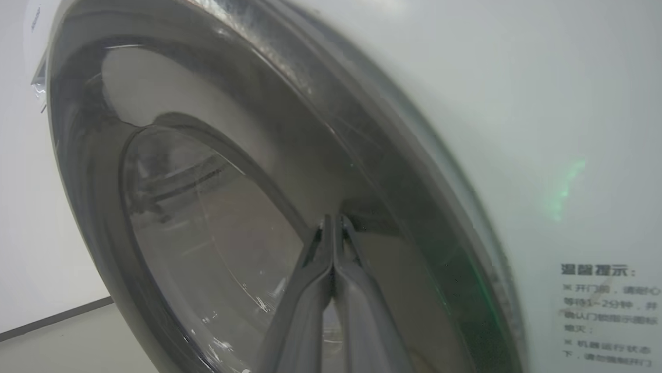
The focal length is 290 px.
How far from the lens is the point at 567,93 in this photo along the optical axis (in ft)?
0.269

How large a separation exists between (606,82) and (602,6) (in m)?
0.021

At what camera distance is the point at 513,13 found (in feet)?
0.266

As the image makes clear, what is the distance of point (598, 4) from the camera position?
6.6cm

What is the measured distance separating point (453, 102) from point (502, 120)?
0.055 ft

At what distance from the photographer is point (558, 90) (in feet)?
0.272

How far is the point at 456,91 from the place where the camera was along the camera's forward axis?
0.098 m

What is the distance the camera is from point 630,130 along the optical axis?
7.7 cm

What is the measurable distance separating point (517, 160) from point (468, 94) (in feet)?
0.090

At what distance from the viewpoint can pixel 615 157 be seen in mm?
81

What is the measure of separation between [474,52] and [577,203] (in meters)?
0.057

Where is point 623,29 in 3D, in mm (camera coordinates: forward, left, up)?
(70, -76, 41)

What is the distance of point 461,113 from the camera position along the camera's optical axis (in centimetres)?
10.0

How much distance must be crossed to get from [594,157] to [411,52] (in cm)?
6.5

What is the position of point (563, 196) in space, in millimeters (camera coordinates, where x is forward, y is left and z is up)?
(91, -73, -3)

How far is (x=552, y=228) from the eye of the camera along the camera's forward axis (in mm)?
92

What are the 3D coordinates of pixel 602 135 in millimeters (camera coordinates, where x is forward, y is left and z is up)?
(81, -78, 15)
